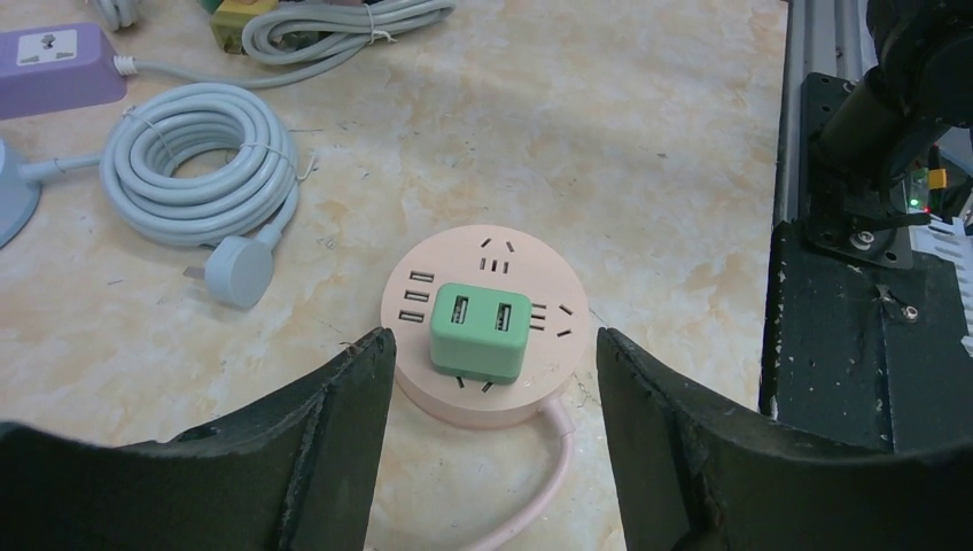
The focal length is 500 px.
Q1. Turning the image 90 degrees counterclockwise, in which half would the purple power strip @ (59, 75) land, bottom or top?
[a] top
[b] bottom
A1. b

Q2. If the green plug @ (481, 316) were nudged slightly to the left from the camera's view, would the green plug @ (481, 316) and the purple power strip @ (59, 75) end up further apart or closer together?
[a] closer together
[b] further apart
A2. a

